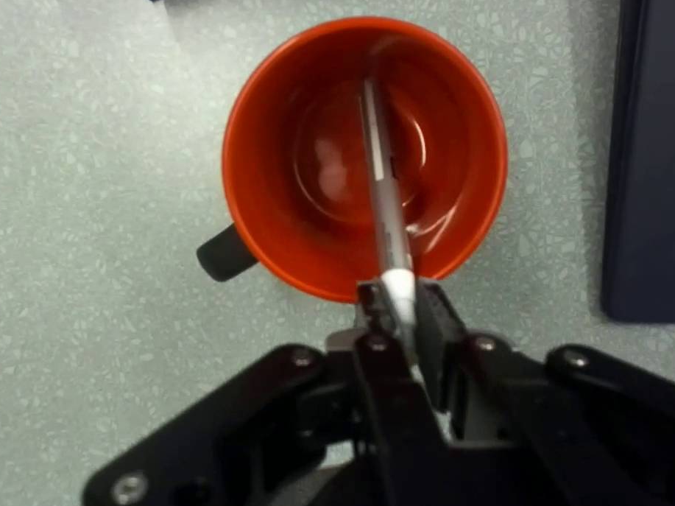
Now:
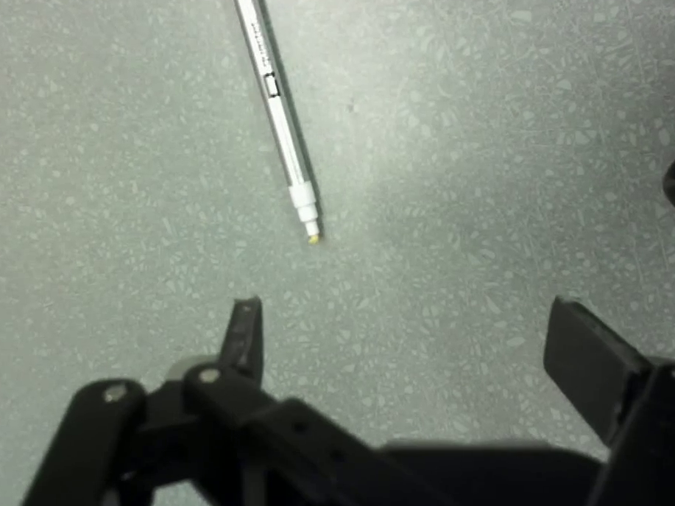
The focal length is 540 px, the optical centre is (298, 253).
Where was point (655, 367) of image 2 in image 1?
on the gripper
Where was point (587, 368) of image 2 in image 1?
on the gripper
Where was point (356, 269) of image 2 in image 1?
[18, 281]
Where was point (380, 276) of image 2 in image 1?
[39, 289]
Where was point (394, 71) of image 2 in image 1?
[55, 113]
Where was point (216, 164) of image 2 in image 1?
out of view
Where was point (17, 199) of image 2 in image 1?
out of view
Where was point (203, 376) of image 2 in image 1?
on the gripper
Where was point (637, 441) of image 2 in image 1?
on the gripper
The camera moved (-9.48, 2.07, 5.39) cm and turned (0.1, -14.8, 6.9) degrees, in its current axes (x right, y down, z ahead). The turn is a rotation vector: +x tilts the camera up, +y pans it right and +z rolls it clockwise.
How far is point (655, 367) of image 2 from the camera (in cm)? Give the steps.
Match in image 1: it moves with the camera, so can't triangulate
Estimated depth: about 12.0 cm
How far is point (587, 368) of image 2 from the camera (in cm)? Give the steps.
Match in image 1: it moves with the camera, so can't triangulate
Estimated depth: about 13.8 cm
